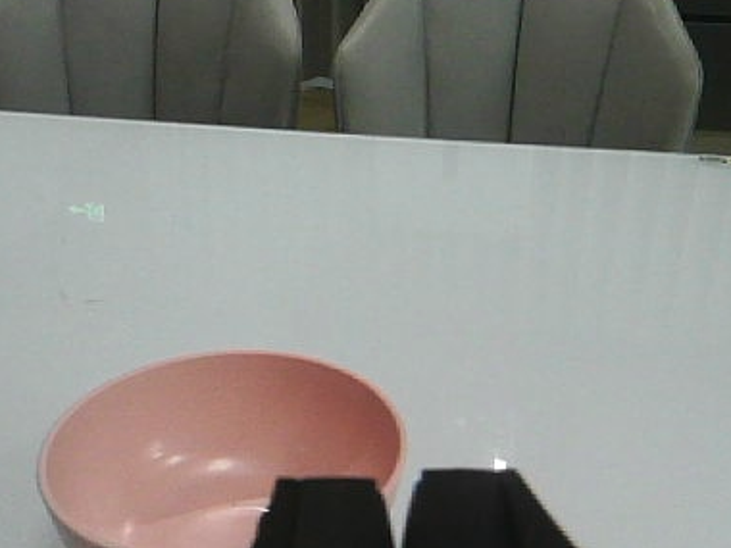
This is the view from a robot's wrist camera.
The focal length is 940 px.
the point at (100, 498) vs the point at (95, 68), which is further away The point at (95, 68)
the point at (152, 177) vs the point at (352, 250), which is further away The point at (152, 177)
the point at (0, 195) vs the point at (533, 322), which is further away The point at (0, 195)
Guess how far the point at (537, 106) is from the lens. Approx. 50.2 inches
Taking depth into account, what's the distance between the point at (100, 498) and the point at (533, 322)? Approx. 11.4 inches
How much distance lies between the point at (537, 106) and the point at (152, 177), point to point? Approx. 25.5 inches
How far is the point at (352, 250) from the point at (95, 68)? Approx. 33.5 inches
